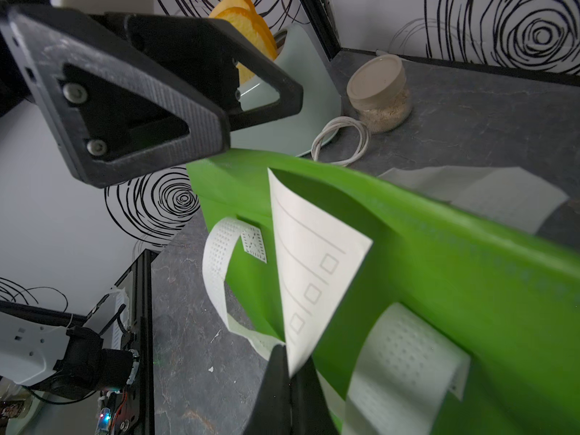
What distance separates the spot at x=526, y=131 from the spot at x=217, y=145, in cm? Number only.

34.8

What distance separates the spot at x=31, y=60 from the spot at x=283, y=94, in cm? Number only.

10.8

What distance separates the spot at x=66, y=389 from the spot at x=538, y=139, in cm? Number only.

70.8

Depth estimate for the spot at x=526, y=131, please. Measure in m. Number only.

0.271

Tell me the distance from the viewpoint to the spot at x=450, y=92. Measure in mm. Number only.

351

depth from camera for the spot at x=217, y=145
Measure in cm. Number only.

9.2

